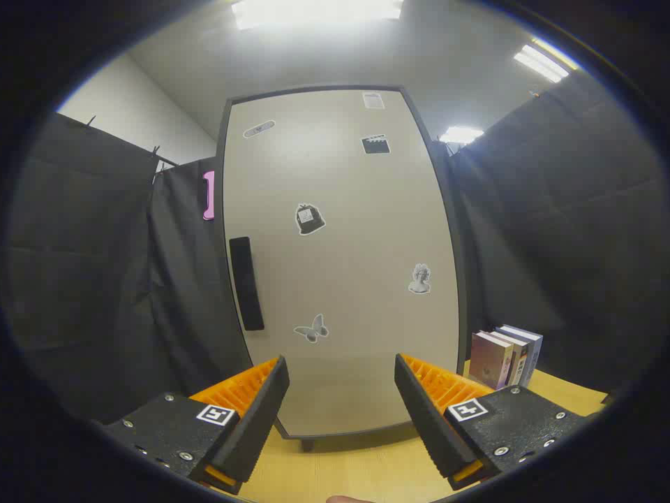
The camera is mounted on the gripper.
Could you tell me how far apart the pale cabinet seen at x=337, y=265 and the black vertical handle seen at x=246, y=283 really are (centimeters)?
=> 14.2 cm
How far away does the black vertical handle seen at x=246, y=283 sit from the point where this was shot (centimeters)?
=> 32.6 cm
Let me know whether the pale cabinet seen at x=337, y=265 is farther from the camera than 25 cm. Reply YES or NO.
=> YES
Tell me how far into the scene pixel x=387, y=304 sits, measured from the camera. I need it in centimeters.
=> 33.4 cm
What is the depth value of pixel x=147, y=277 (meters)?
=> 0.801 m
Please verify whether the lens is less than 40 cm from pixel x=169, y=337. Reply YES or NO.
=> NO
